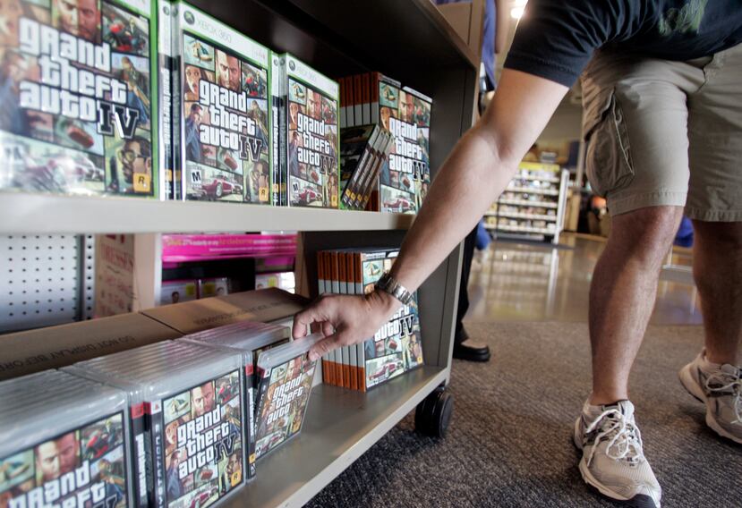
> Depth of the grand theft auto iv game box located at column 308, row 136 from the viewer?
71.2 centimetres
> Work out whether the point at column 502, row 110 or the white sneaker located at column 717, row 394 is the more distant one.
The white sneaker located at column 717, row 394
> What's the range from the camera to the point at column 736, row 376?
101.5 centimetres
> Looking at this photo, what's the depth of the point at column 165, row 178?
50.5 centimetres
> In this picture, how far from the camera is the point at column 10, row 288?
89.1 centimetres
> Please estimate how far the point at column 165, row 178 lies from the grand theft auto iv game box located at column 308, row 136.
25.1 centimetres
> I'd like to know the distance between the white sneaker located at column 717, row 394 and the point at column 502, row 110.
78.6 centimetres
